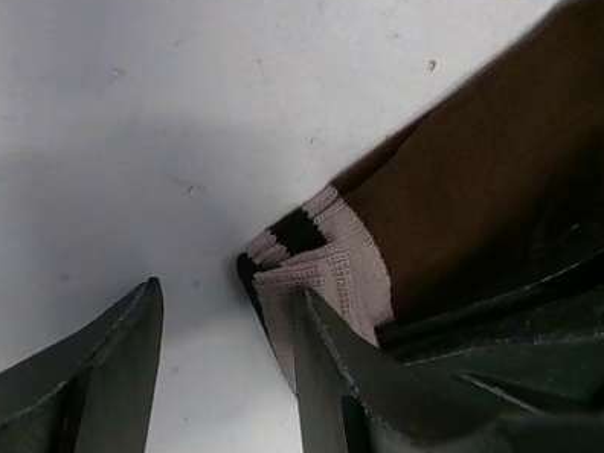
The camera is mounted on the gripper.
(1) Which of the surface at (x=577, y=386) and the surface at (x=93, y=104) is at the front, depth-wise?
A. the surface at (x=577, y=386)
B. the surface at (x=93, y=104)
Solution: B
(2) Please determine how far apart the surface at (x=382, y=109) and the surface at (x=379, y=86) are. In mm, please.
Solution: 7mm
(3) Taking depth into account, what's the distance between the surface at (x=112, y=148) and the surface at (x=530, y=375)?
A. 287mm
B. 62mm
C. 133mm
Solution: C
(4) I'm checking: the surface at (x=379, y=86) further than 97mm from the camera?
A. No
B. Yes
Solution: B
